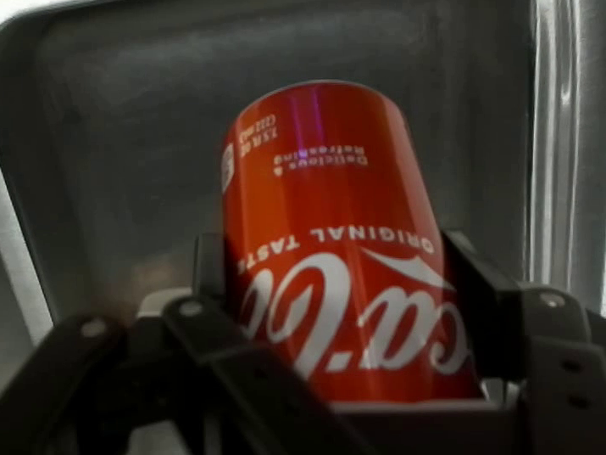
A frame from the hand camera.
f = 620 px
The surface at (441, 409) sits 10.3 cm from the camera.
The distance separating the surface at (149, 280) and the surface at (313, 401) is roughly 50.4 cm.
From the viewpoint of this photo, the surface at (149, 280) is 57.5 cm away.
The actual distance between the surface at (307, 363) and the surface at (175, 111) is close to 42.1 cm.
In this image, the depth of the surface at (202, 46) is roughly 49.3 cm.
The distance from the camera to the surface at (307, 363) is 12.6 cm.
